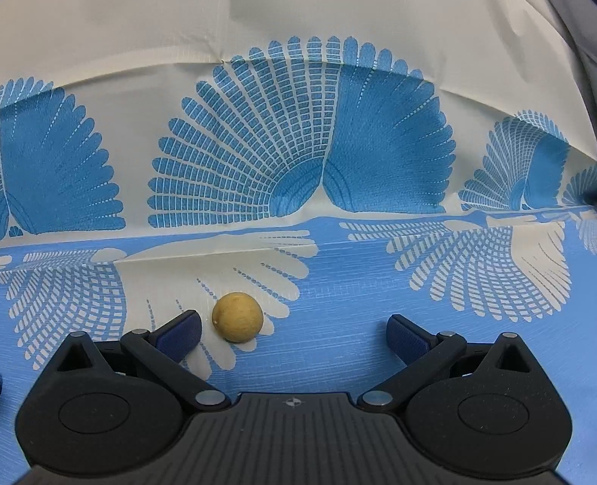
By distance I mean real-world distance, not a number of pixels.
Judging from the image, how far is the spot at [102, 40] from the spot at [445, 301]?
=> 0.317 m
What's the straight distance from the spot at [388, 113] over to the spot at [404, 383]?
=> 0.209 m
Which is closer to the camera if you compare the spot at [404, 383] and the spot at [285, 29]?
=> the spot at [404, 383]
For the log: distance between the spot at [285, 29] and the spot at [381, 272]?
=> 0.192 m
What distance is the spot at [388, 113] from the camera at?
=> 0.208 m
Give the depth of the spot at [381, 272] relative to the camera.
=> 0.182 m
